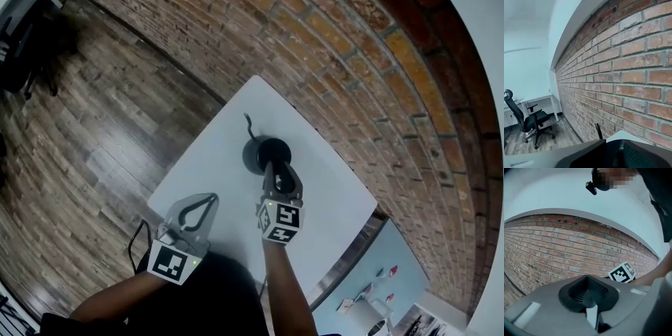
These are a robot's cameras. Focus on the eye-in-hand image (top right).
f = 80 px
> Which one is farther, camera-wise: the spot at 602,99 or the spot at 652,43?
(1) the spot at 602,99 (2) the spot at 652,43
1
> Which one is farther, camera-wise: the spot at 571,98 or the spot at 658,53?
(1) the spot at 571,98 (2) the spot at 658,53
1
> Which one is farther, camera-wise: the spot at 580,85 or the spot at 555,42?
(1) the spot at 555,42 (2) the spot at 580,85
1
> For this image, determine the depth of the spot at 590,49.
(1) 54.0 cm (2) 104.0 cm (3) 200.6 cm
1
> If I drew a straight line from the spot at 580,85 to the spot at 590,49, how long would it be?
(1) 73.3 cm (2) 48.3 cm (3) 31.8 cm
3
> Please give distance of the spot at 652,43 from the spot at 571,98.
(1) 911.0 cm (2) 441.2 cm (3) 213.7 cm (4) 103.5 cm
4
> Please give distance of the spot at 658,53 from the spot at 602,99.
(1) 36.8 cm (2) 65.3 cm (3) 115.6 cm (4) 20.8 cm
1
